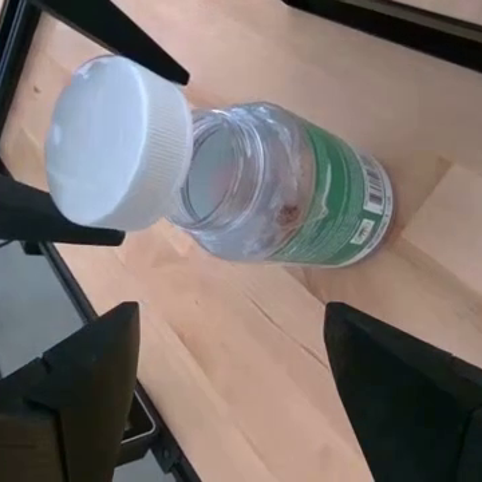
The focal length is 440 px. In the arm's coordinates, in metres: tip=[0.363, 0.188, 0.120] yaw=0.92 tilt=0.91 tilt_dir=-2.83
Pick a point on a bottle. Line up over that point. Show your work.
Bottle: at (248, 176)
Going straight down, the gripper lands at: (424, 306)
Gap right in the image ≈ -0.014 m
Gap up in the image ≈ 0.043 m
Image right, in the arm's axes = (cos(yaw), sin(yaw)) = (cos(0.92), sin(0.92)) = (0.606, 0.796)
Image up, in the arm's axes = (-sin(yaw), cos(yaw)) = (-0.796, 0.606)
Move = gap right × image right + gap up × image up = -0.014 × (0.606, 0.796) + 0.043 × (-0.796, 0.606) = (-0.043, 0.015) m
New position = tip + move = (0.363, 0.188) + (-0.043, 0.015) = (0.320, 0.203) m
Length of the move = √((-0.043)² + 0.015²) = 0.046 m
Lined up already (within 0.02 m)? 0.046 ≥ 0.02, so no
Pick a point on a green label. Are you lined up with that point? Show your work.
Green label: at (338, 236)
Going straight down, the gripper lands at: (424, 306)
Gap right in the image ≈ -0.015 m
Gap up in the image ≈ 0.029 m
Image right, in the arm's axes = (cos(yaw), sin(yaw)) = (cos(0.92), sin(0.92)) = (0.606, 0.796)
Image up, in the arm's axes = (-sin(yaw), cos(yaw)) = (-0.796, 0.606)
Move = gap right × image right + gap up × image up = -0.015 × (0.606, 0.796) + 0.029 × (-0.796, 0.606) = (-0.032, 0.006) m
New position = tip + move = (0.363, 0.188) + (-0.032, 0.006) = (0.331, 0.194) m
Length of the move = √((-0.032)² + 0.006²) = 0.033 m
Lined up (within 0.02 m)? 0.033 ≥ 0.02, so no
